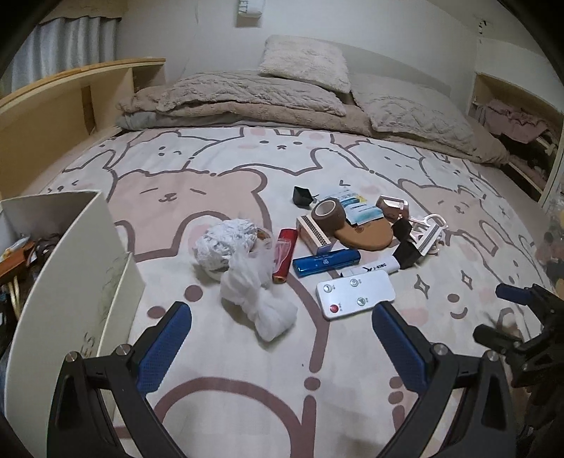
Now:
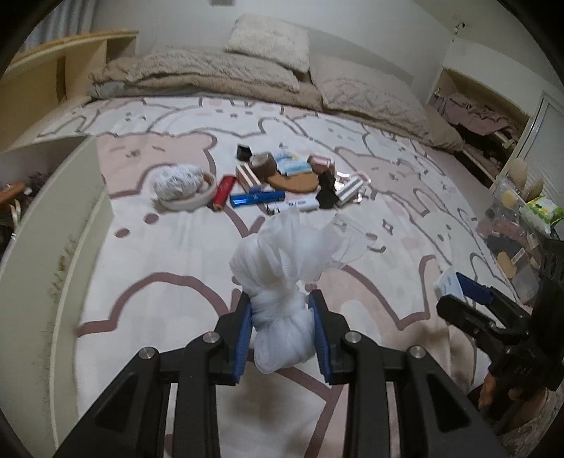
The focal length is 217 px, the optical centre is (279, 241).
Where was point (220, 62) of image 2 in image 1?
[258, 87]
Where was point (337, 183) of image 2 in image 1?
[414, 232]
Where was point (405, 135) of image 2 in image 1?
[456, 154]
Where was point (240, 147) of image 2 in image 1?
[297, 189]
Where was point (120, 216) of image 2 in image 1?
[153, 285]
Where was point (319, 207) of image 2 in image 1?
[400, 268]
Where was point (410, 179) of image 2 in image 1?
[474, 210]
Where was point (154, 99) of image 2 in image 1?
[190, 130]
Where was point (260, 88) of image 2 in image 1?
[305, 113]
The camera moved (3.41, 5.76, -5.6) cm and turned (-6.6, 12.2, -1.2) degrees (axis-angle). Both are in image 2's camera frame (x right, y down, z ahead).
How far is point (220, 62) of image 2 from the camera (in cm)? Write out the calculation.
In image 1: (258, 87)
Lens distortion: too large to triangulate
Depth ≈ 57.1 cm
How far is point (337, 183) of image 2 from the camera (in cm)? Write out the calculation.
In image 1: (414, 232)
Lens distortion: too large to triangulate
Depth ≈ 36.9 cm
